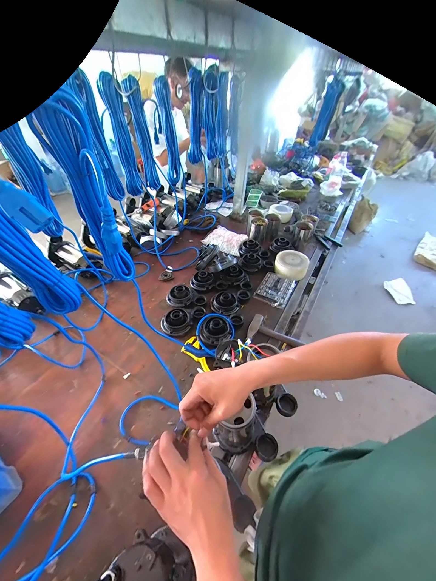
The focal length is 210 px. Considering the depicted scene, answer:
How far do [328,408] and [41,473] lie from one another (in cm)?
138.3

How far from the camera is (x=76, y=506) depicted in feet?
1.588

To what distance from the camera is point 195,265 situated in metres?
1.050

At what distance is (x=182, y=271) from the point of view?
3.456ft

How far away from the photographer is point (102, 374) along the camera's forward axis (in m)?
0.690

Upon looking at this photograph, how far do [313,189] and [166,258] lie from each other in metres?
1.502

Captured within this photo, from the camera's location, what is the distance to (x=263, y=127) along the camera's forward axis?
1728 mm

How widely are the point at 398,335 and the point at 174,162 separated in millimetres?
1008

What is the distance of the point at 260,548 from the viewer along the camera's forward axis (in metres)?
0.355

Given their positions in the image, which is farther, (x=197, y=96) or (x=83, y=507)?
(x=197, y=96)

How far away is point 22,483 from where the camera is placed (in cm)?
51.6

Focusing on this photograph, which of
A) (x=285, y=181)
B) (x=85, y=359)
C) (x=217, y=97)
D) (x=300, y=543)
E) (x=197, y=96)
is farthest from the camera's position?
(x=285, y=181)

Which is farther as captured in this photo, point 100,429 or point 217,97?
point 217,97

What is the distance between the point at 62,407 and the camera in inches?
24.57

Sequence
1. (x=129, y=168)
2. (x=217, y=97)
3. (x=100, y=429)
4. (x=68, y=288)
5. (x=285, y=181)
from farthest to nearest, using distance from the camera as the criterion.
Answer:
(x=285, y=181), (x=217, y=97), (x=129, y=168), (x=100, y=429), (x=68, y=288)

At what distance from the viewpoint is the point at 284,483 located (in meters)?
0.405

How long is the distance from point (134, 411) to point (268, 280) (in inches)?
28.32

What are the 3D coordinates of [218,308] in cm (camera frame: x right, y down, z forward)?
(0.2, 7.1, 84.5)

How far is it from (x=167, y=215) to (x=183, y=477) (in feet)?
4.269

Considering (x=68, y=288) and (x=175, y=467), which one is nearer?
(x=175, y=467)

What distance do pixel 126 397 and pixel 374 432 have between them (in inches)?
56.75

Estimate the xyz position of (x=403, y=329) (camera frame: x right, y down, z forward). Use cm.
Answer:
(183.4, 38.1, 212.6)

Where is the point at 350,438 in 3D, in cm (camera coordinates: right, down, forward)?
(78.0, 87.0, 126.3)
